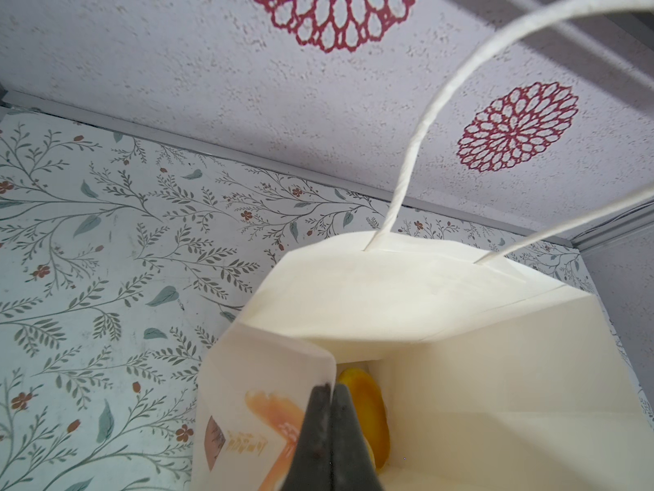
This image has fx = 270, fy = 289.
Range to pixel x=7, y=96? Answer in inches. Leave out the unit. 14.6
From where the camera sits, does pixel x=82, y=293 lie nearer than pixel x=618, y=337? Yep
Say whether pixel x=527, y=58 is located less than 20 in from the camera that shot this. Yep
How much more distant from the viewpoint is pixel x=382, y=126 than pixel x=29, y=291? Answer in inches. Leave out the unit. 6.4
